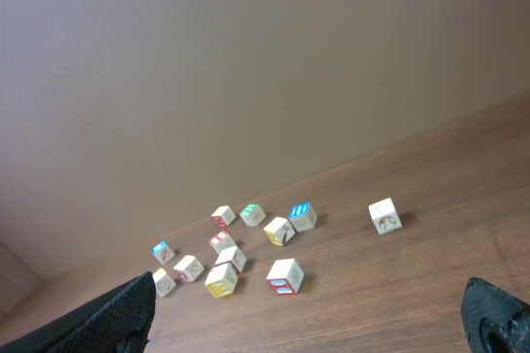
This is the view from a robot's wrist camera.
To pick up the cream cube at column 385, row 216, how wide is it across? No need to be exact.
roughly 3 cm
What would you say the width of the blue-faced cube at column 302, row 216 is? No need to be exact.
roughly 4 cm
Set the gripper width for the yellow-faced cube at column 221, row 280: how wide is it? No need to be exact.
roughly 4 cm
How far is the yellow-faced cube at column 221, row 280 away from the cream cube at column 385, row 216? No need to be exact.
roughly 23 cm
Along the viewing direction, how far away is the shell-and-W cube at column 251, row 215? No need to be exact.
roughly 57 cm
